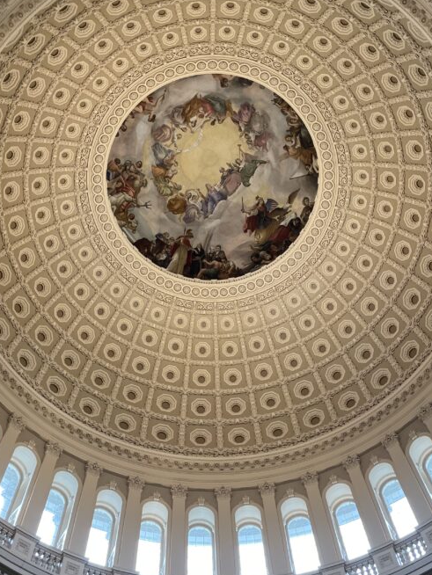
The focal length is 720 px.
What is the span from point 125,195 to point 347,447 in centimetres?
1372

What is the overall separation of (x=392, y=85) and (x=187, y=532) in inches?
676

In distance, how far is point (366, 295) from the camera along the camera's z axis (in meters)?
29.1

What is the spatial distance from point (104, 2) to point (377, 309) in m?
15.3

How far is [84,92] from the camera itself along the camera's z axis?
2756 centimetres

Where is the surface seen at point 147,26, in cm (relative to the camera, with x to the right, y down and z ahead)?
(-254, -966, 2656)

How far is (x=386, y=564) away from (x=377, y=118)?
15.9 metres

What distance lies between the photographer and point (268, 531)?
23511mm

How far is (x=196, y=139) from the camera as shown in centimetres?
3093

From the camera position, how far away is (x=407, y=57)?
24484mm

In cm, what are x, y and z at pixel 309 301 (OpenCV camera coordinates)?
(390, 57, 3018)

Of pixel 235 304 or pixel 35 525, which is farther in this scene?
pixel 235 304

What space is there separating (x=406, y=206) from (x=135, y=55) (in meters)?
11.9

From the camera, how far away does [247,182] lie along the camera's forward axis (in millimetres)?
31634

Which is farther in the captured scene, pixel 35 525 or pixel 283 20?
pixel 283 20

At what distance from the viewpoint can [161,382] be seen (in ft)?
97.3

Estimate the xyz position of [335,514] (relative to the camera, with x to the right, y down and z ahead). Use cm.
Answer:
(389, 740, 2364)

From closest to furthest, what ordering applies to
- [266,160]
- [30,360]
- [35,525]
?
1. [35,525]
2. [30,360]
3. [266,160]

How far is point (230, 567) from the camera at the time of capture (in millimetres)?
22354

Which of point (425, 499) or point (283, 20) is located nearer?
point (425, 499)

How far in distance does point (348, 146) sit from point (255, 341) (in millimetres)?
8889

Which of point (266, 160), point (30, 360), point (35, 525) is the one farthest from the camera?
point (266, 160)

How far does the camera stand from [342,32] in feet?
84.5
